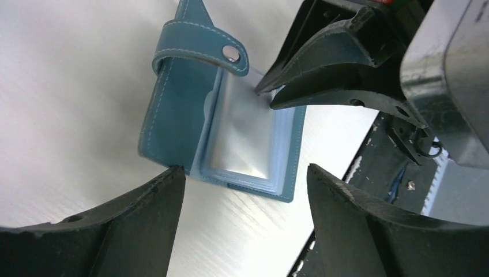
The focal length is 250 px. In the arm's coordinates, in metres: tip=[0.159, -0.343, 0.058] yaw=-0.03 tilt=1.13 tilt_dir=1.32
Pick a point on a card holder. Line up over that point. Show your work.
Card holder: at (214, 131)
Going straight down, the gripper lands at: (224, 174)
Gap right in the image: about -0.009 m
Gap up in the image: about 0.031 m
Image right, in the arm's axes = (cos(yaw), sin(yaw)) = (cos(-0.03), sin(-0.03)) = (1.000, -0.030)
Image up, in the arm's axes = (-sin(yaw), cos(yaw)) = (0.030, 1.000)
Move = gap right * image right + gap up * image up = -0.009 * (1.000, -0.030) + 0.031 * (0.030, 1.000) = (-0.008, 0.031) m
Target = tip + move = (0.159, -0.343) + (-0.008, 0.031) = (0.151, -0.312) m
Length of the move = sqrt((-0.008)^2 + 0.031^2) = 0.032 m
Already lined up (within 0.02 m)? 0.032 >= 0.02, so no
